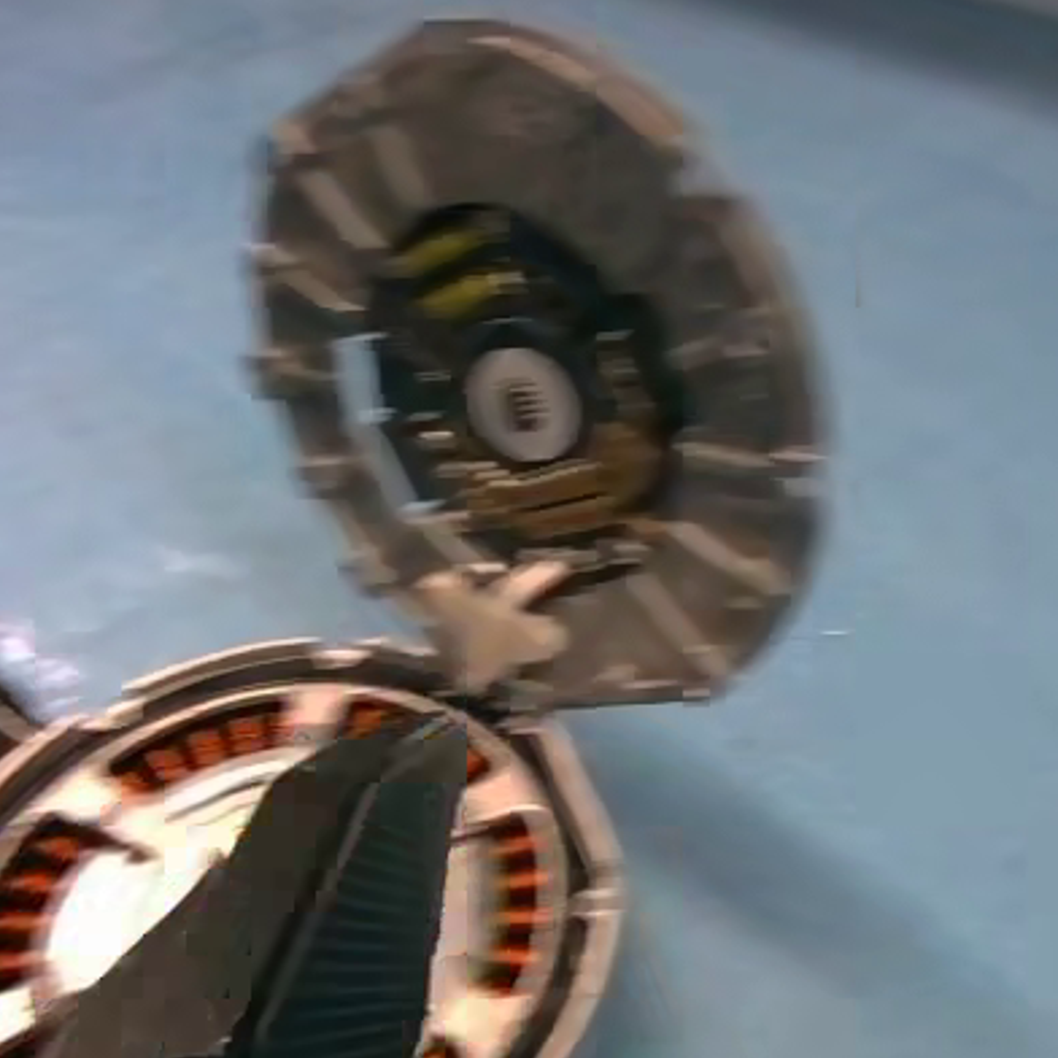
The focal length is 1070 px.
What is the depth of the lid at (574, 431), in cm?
13.4
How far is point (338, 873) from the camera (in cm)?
7.1
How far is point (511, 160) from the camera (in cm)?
12.7
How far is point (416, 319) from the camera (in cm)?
14.9
